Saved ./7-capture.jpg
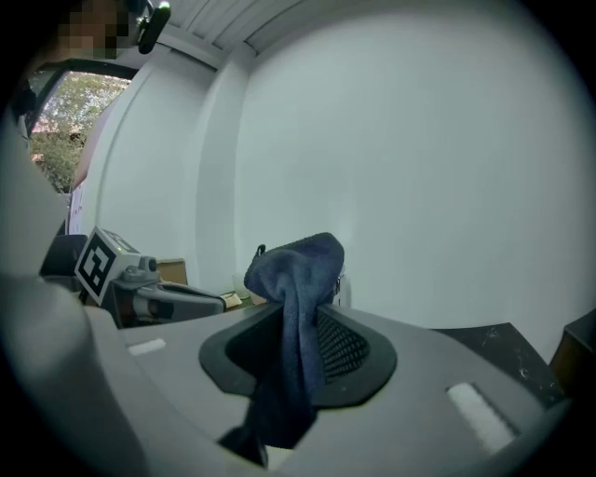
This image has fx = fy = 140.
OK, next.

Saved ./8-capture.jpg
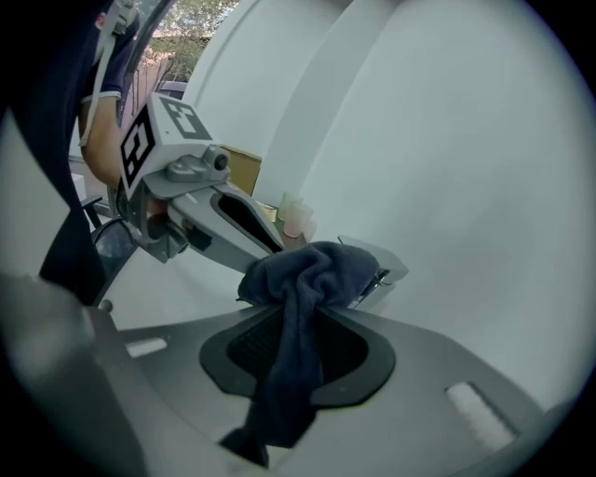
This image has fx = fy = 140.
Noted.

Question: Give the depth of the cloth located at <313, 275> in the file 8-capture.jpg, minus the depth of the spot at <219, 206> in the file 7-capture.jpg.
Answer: -520 millimeters

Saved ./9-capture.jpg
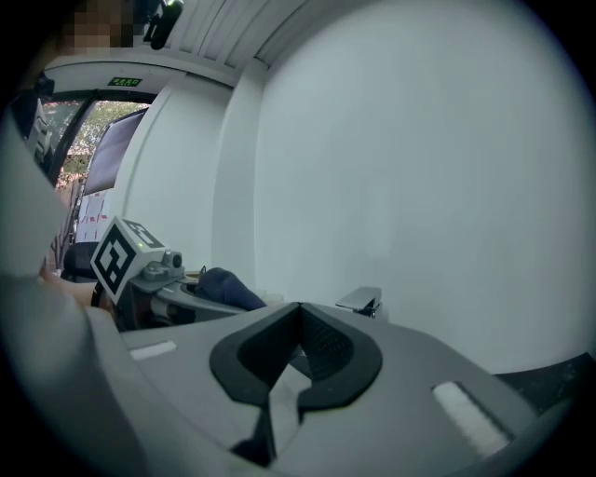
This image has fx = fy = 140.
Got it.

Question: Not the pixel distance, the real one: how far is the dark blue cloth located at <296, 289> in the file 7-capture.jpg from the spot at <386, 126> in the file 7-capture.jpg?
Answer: 476 millimeters

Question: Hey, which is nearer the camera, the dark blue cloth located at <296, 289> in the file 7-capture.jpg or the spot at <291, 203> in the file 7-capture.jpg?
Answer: the dark blue cloth located at <296, 289> in the file 7-capture.jpg

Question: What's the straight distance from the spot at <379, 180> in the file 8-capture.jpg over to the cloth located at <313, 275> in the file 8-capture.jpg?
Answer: 261 millimeters

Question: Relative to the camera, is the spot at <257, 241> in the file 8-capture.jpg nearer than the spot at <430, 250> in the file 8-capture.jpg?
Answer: yep

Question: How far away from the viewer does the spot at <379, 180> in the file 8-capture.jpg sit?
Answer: 256 millimeters

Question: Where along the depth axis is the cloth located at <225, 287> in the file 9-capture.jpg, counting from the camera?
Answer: 144 millimeters

